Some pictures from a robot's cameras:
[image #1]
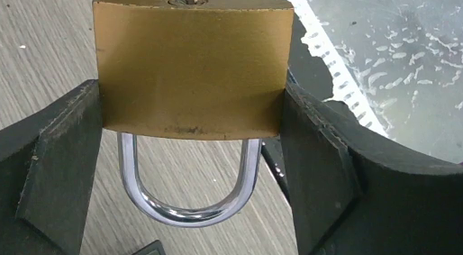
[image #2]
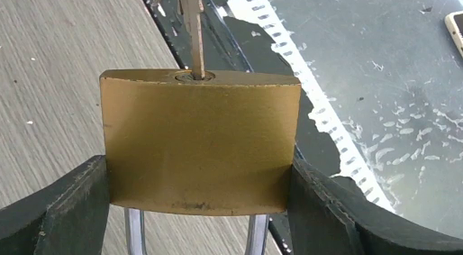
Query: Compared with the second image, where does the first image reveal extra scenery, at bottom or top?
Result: bottom
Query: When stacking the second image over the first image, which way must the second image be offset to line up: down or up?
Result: up
